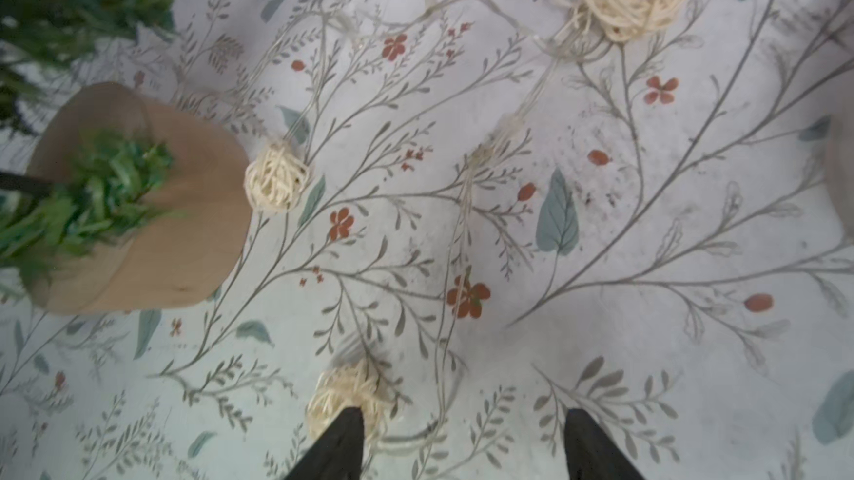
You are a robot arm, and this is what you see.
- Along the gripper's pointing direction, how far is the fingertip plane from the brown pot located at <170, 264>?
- 76 millimeters.
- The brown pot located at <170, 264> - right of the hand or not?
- Nope.
